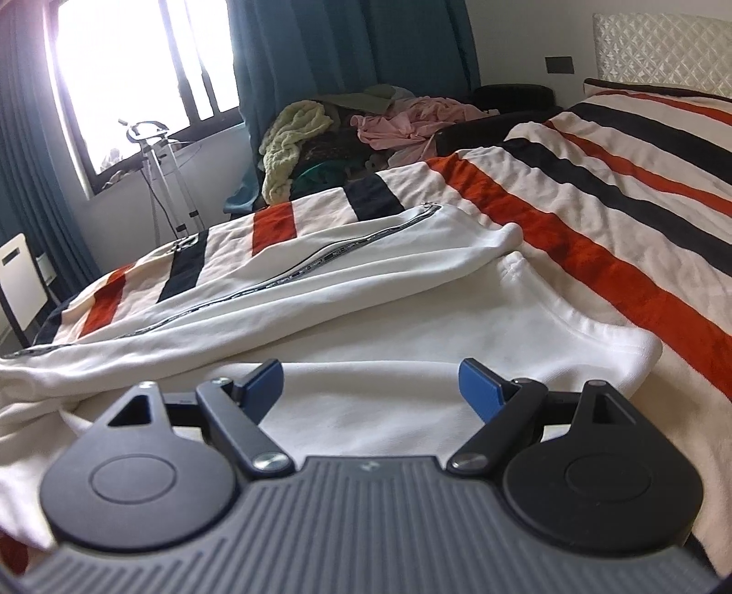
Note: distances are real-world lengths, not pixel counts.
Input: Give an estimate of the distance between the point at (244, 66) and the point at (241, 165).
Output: 1.8ft
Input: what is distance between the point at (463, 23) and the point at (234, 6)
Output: 4.3ft
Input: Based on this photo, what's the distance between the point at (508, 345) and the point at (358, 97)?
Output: 5.0ft
